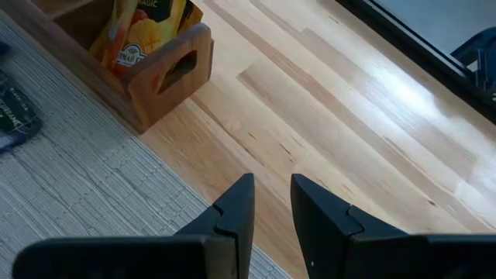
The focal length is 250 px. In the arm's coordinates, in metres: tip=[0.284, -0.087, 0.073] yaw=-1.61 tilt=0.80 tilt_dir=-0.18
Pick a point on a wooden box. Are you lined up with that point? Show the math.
Wooden box: pixel (64, 26)
Spot straight below the gripper: (249, 214)
Error right in the picture: about -0.140 m
Error up in the picture: about 0.116 m
Picture right, in the arm's axes = (cos(yaw), sin(yaw)) = (cos(-1.61), sin(-1.61)) = (-0.039, -0.999)
Picture up, in the arm's axes = (-sin(yaw), cos(yaw)) = (0.999, -0.039)
Move = error right * picture right + error up * picture up = -0.140 * (-0.039, -0.999) + 0.116 * (0.999, -0.039) = (0.121, 0.135) m
Target = tip + move = (0.284, -0.087) + (0.121, 0.135) = (0.405, 0.048) m
Length of the move = sqrt(0.121^2 + 0.135^2) = 0.181 m
Lined up (within 0.02 m)? 0.181 >= 0.02, so no
